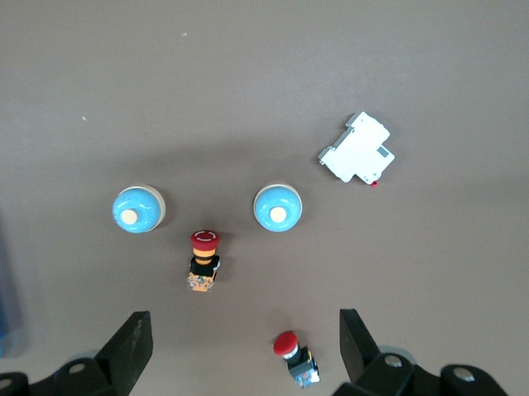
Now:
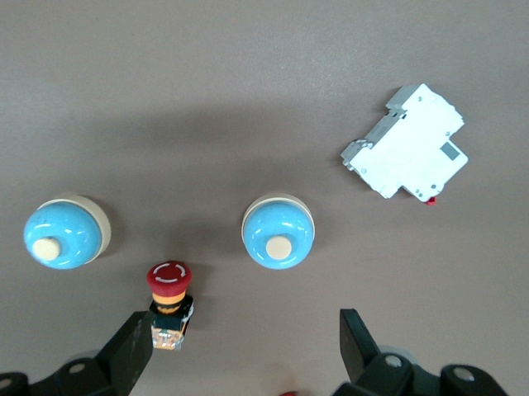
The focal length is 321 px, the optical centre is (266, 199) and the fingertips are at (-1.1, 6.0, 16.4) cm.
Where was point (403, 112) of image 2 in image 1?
[352, 128]
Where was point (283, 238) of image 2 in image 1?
[281, 208]
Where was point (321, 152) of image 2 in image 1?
[305, 154]
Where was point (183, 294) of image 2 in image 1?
[214, 251]
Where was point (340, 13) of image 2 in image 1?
[314, 70]
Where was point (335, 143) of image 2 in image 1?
[314, 148]
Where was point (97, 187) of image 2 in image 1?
[157, 179]
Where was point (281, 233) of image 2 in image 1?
[279, 205]
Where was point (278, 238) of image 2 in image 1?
[278, 208]
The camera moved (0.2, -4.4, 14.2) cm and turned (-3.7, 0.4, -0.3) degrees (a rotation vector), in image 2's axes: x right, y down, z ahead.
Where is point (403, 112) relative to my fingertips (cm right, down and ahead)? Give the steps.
In image 1: (352, 128)
Lens distortion: small
Corrected for the turn = (352, 128) rotated by (3.7, -0.4, 0.3) degrees = (351, 107)
Disparity in x = 351 − 403 = -52 px
Pixels from centre = 351 − 266 = 85 px
Depth = (focal length × move right − pixels from centre × move ahead) / disparity = (321 × 0.2 − 85 × 14.2) / (-52) = (64.2 − 1207) / (-52) = -1142.8 / (-52) = 22.0 cm
Right of the camera = (x − centre x) × depth / focal length = (403 − 266) × 22.0 / 321 = 9.4 cm
Down from the camera = (y − centre y) × depth / focal length = (112 − 199) × 22.0 / 321 = -6.0 cm
Offset = (right, down, depth) − fingertips = (9.4, -6.0, 22.0) − (-1.1, 6.0, 16.4) = (10.5, -12.0, 5.6) cm
Is that point where the fingertips would close? no
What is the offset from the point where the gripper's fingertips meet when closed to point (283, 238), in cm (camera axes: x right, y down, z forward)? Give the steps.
In image 1: (281, 208)
Lens distortion: small
Corrected for the turn = (281, 208) rotated by (3.7, -0.4, 0.3) degrees = (279, 187)
Disparity in y = 187 − 238 = -51 px
Pixels from centre = 187 − 199 = -12 px
Depth = (focal length × move down − pixels from centre × move ahead) / disparity = (321 × (-4.4) − (-12) × 14.2) / (-51) = (-1412.4 − (-170.4)) / (-51) = -1242 / (-51) = 24.4 cm
Right of the camera = (x − centre x) × depth / focal length = (283 − 266) × 24.4 / 321 = 1.3 cm
Down from the camera = (y − centre y) × depth / focal length = (238 − 199) × 24.4 / 321 = 3.0 cm
Offset = (right, down, depth) − fingertips = (1.3, 3.0, 24.4) − (-1.1, 6.0, 16.4) = (2.4, -3.0, 8.0) cm
Is that point where the fingertips would close? no
